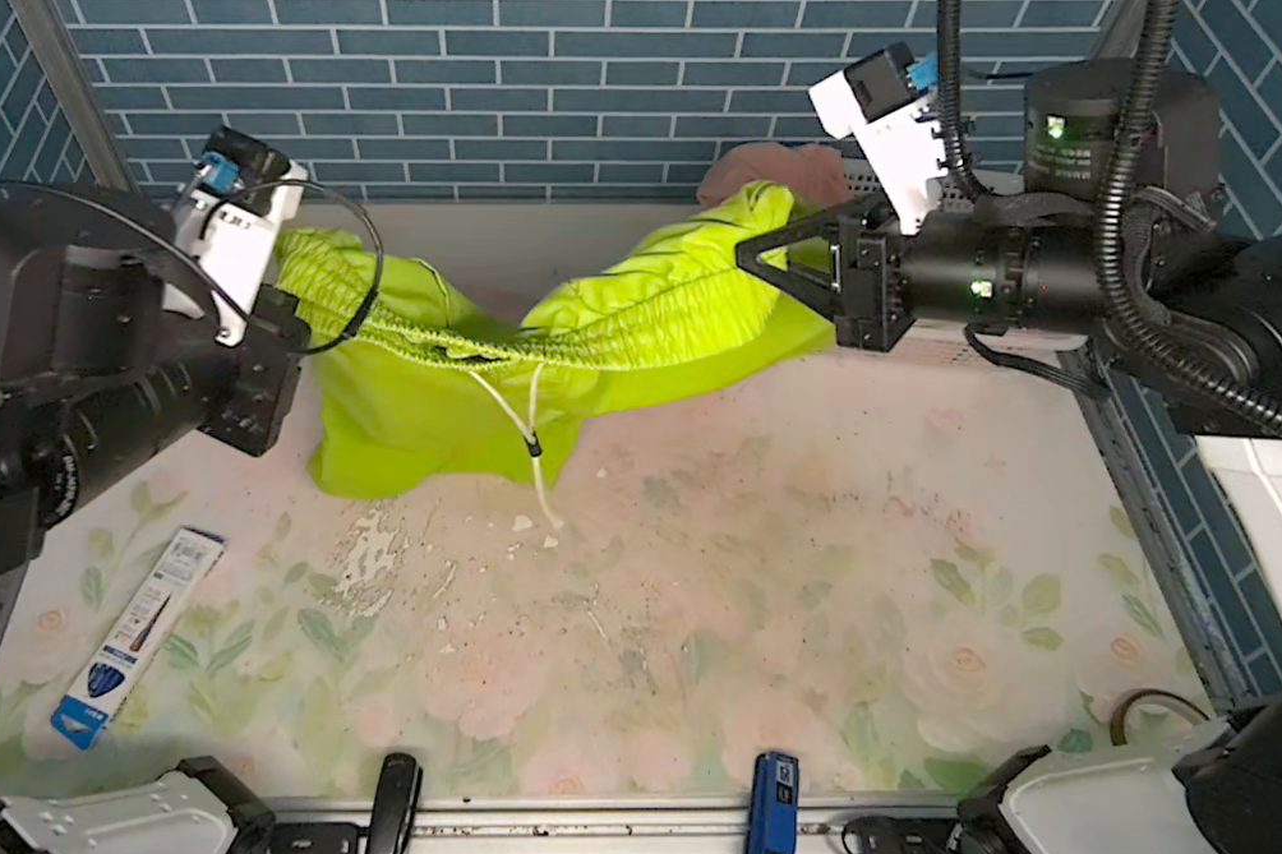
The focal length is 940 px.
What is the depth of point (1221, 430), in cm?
38.3
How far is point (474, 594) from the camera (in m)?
0.908
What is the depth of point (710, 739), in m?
0.826
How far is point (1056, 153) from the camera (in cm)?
40.8
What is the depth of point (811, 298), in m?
0.527
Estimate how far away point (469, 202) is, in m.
1.303
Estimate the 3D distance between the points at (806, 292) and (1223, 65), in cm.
69.1
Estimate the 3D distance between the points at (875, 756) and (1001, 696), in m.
0.137
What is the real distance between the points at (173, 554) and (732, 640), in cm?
54.6
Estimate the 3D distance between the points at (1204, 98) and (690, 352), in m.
0.278
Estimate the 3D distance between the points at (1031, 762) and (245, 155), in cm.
67.4
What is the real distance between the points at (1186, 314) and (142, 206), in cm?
41.8
